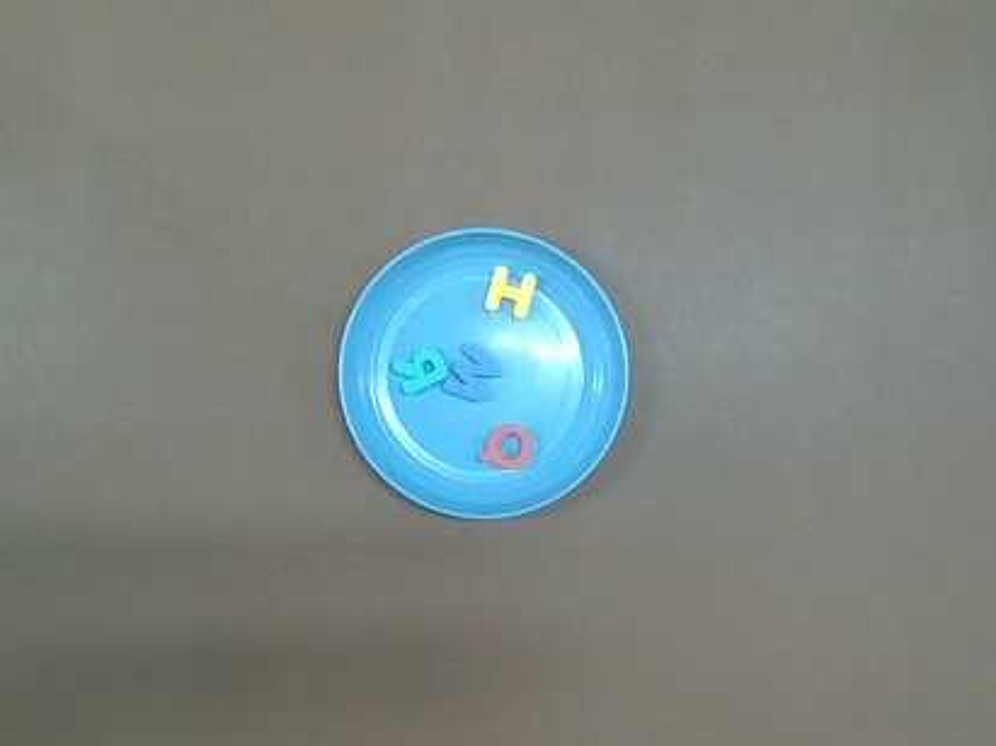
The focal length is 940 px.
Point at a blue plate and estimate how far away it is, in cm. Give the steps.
Position in the image: (483, 345)
Endpoints: (340, 374), (628, 374)
Size in the image = 628 - 340 = 288 px
Real size: about 19.7 cm
Distance = focal length * real size / size in the image = 940 * 19.7 / 288 = 64.3 cm
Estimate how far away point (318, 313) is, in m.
0.659
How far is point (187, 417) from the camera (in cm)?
66.3
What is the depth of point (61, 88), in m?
0.649
